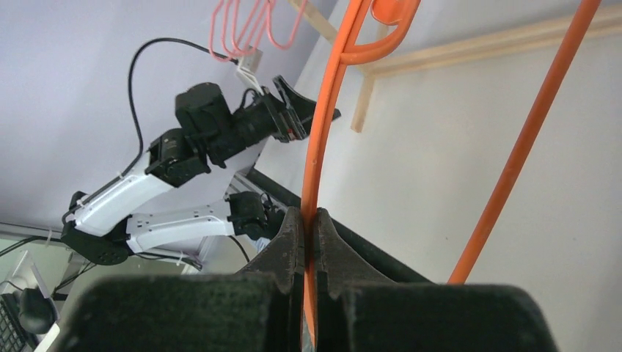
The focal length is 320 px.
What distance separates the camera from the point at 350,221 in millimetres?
623

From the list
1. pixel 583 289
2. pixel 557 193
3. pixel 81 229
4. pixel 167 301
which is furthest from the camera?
pixel 81 229

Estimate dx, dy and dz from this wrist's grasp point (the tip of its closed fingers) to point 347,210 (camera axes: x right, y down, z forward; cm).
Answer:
(6.9, 5.3, 48.9)

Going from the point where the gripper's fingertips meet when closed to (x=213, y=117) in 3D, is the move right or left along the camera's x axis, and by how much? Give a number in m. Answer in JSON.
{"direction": "left", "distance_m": 0.138}

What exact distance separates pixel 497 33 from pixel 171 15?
2.293ft

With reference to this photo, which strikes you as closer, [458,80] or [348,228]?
[458,80]

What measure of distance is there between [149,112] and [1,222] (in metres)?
0.392

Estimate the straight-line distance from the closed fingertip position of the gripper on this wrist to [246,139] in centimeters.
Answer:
36.8

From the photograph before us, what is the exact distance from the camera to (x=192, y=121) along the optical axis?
442 millimetres

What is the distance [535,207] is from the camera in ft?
1.372

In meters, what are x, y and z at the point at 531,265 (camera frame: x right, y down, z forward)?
(0.279, 0.115, 0.402)

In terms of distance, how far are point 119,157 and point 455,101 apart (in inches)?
30.32

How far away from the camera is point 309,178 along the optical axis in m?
0.129

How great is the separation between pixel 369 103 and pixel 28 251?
84.0cm

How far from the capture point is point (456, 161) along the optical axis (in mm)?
514

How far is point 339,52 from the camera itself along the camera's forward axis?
0.119 meters

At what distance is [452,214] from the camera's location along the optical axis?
49.3 centimetres

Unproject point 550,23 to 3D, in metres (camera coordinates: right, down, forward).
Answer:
(0.360, -0.233, 0.475)

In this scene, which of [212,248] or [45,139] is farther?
[212,248]

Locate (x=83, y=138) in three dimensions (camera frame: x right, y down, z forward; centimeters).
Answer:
(-53.1, -8.6, 72.3)

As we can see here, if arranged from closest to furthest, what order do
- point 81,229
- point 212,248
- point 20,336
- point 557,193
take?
point 557,193 → point 81,229 → point 20,336 → point 212,248

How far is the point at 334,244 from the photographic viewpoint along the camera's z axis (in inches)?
3.83

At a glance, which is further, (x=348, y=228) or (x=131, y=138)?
(x=131, y=138)

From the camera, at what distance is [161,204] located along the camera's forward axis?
0.887m

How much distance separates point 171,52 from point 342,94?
433 millimetres

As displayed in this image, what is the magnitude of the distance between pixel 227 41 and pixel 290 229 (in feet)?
2.789

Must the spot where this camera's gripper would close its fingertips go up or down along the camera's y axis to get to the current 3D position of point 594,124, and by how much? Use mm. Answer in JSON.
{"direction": "up", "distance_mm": 84}
